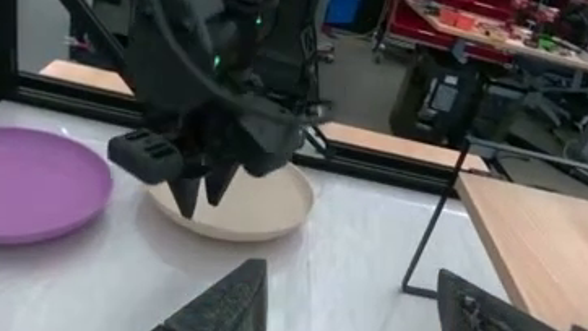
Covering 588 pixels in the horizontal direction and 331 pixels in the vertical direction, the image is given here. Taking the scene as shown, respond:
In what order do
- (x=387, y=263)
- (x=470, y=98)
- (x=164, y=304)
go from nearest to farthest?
1. (x=164, y=304)
2. (x=387, y=263)
3. (x=470, y=98)

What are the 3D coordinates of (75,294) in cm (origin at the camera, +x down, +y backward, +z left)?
(10.9, -43.6, 18.4)

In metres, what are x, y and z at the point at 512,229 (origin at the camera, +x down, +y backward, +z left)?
(0.051, -0.411, -0.172)

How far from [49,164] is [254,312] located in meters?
0.547

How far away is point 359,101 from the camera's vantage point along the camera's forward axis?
338.2 cm

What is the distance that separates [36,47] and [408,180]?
256.5cm

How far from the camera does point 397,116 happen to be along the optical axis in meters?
3.238

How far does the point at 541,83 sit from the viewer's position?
3.694m

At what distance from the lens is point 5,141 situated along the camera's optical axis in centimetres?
56.7

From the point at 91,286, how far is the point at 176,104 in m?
0.193

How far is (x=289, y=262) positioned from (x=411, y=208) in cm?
22.8

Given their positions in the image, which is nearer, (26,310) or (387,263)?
(26,310)

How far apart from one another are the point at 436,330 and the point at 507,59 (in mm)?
3119

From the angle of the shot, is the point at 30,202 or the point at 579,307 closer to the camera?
the point at 579,307

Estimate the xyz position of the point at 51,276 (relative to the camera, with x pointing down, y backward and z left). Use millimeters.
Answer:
(96, -446, 208)

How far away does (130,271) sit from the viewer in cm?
47.5

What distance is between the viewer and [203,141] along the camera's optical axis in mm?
414

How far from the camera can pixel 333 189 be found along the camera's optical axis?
0.691 meters

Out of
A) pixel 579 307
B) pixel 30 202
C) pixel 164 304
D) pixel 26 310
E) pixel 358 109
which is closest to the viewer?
pixel 579 307

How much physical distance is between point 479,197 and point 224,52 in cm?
24.6

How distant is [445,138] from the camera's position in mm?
3039

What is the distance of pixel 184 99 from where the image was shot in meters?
0.357

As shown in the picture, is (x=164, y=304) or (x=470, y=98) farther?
(x=470, y=98)
